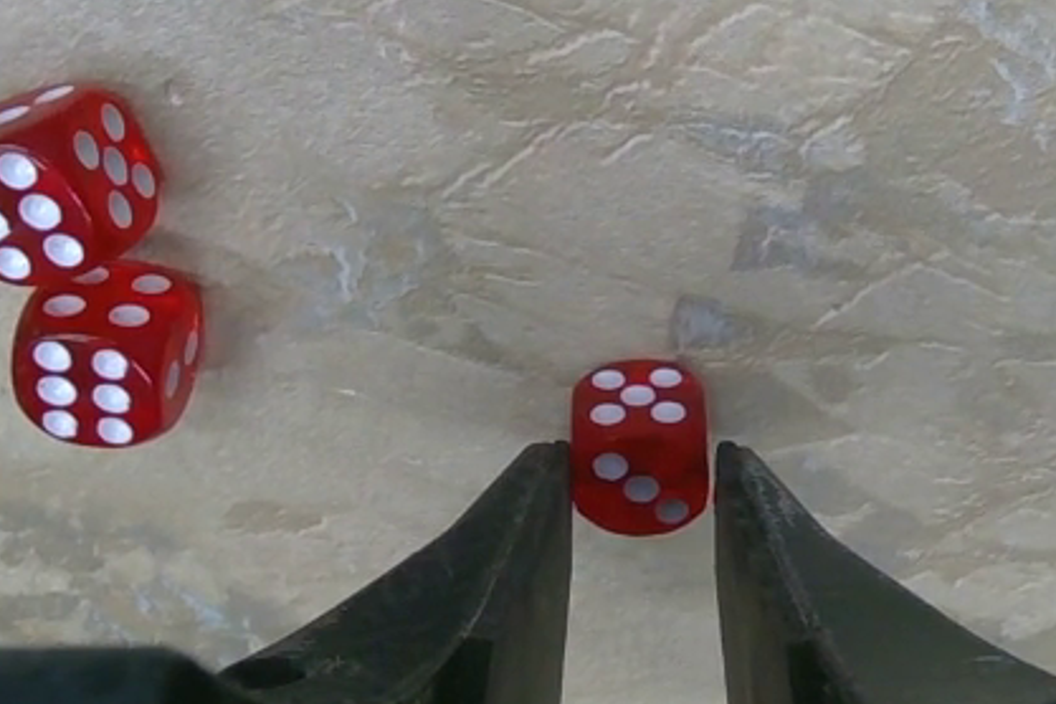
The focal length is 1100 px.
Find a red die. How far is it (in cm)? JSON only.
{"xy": [44, 170], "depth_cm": 11.6}
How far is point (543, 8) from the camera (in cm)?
12.5
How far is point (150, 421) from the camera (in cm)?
13.4
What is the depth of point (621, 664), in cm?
18.5
